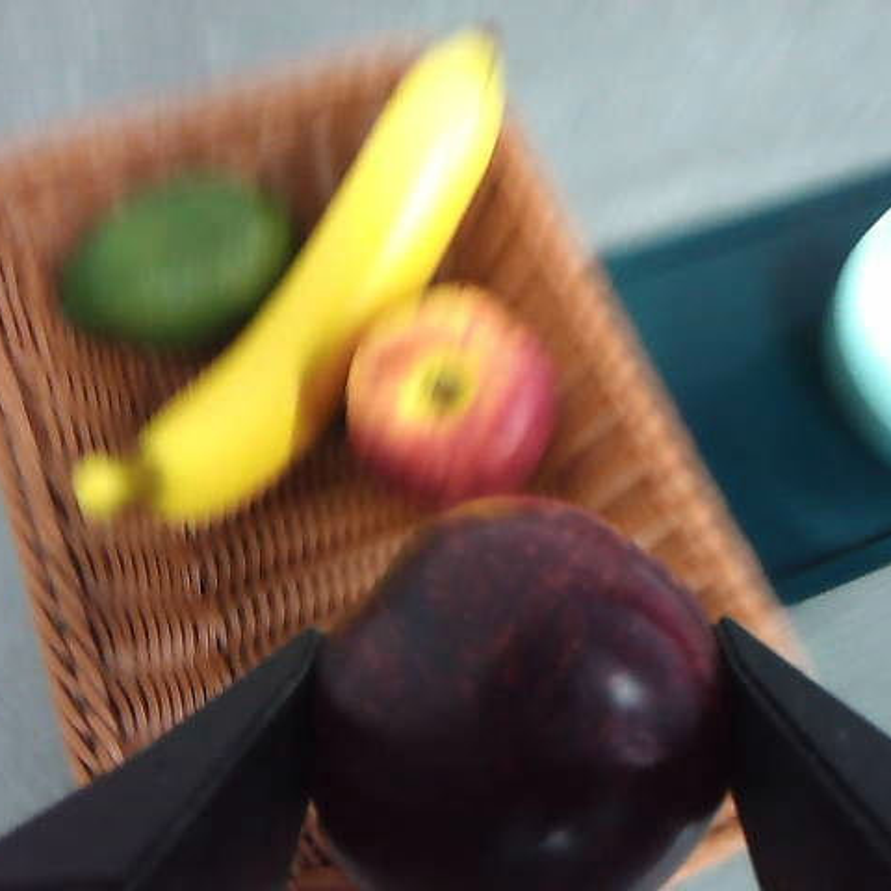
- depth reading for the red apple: 26.2 centimetres.
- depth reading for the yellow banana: 28.8 centimetres.
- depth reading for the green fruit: 28.5 centimetres.
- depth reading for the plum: 9.6 centimetres.
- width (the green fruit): 6.3 centimetres.
